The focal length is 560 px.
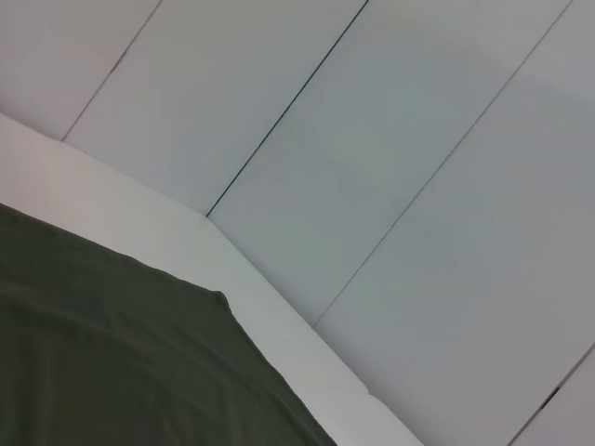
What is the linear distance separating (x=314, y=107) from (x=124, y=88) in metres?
0.400

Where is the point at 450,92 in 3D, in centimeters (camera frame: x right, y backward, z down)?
(29.7, -105.9, -25.1)

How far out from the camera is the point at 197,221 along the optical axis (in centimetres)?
118.9

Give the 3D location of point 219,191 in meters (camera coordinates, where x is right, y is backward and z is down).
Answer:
(-0.160, -1.279, -0.080)

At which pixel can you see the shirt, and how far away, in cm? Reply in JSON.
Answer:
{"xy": [112, 373], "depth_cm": 45.4}

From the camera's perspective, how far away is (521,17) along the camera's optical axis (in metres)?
1.017

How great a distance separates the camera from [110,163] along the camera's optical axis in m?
1.076

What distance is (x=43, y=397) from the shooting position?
14.60 inches

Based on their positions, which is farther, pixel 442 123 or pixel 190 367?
pixel 442 123

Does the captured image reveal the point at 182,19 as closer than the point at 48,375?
No

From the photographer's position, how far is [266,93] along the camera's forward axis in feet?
3.940

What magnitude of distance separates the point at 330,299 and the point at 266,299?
0.142 meters

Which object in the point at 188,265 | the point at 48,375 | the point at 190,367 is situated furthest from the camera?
the point at 188,265

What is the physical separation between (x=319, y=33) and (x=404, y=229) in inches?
18.21

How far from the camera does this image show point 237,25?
3.535 ft

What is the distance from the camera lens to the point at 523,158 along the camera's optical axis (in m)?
0.961

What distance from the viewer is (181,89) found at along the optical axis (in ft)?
3.549

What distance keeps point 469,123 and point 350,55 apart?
0.310m
